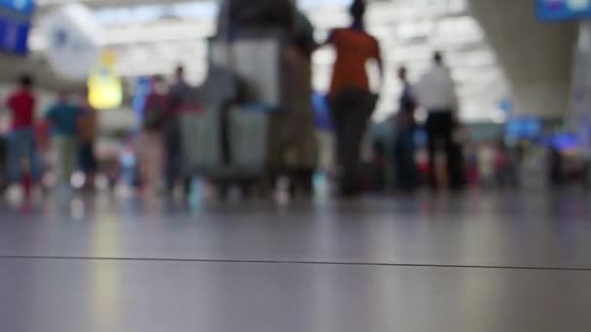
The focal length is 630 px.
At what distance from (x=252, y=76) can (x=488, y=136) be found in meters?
16.8

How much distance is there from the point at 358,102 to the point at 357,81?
18 cm

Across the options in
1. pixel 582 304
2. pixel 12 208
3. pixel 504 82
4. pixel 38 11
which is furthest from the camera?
pixel 504 82

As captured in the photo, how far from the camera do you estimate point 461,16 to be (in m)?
18.8

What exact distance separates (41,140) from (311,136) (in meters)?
6.54

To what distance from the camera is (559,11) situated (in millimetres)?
9633

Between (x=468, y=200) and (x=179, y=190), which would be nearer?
(x=468, y=200)

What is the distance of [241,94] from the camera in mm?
5855

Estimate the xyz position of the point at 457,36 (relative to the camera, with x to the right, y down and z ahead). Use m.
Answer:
(5.46, -4.38, 21.36)

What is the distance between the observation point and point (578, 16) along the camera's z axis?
9.62 meters

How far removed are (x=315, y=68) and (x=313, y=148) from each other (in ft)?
66.2

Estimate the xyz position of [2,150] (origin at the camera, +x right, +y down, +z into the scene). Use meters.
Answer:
(-4.80, -0.25, 10.37)

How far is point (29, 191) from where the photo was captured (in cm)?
779

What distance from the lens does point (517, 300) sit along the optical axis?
2.70 feet

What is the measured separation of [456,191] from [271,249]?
226 inches

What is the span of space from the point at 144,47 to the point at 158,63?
10.2ft

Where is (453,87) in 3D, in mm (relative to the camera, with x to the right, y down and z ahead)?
(1846, -914, 7398)

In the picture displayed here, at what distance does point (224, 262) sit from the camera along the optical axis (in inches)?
49.9

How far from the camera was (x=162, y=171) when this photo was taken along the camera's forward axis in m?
7.55

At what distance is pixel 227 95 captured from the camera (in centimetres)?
569

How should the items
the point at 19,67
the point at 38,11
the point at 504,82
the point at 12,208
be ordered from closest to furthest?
the point at 12,208 < the point at 38,11 < the point at 19,67 < the point at 504,82

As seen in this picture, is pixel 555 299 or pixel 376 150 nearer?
pixel 555 299

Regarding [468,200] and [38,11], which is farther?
[38,11]
